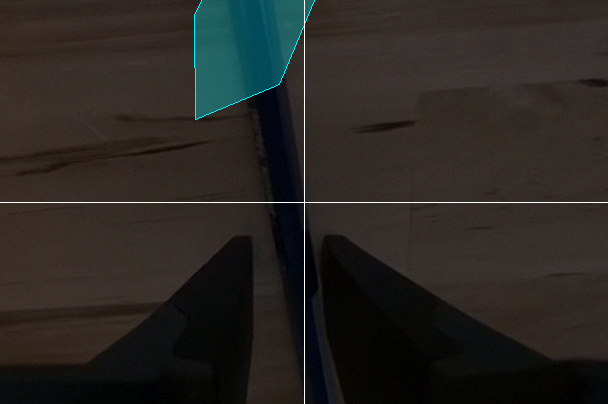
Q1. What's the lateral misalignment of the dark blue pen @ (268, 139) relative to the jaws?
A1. Looks like 0.6 centimetres left.

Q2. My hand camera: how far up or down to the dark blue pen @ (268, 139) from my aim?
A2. It's 2.7 centimetres up.

